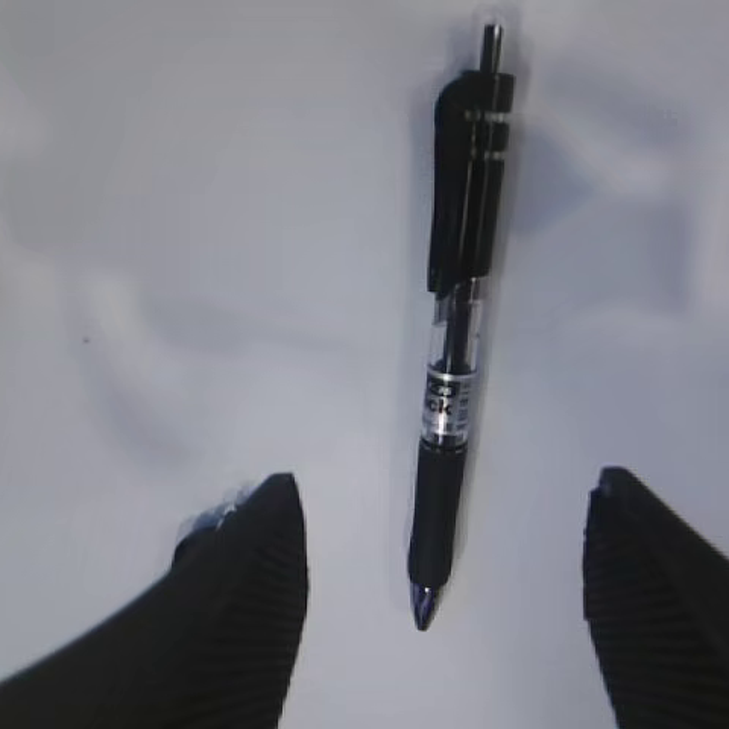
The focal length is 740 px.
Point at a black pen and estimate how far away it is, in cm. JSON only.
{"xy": [471, 113], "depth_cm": 15.3}
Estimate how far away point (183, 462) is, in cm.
20.4
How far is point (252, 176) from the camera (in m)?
0.176
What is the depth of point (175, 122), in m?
0.175
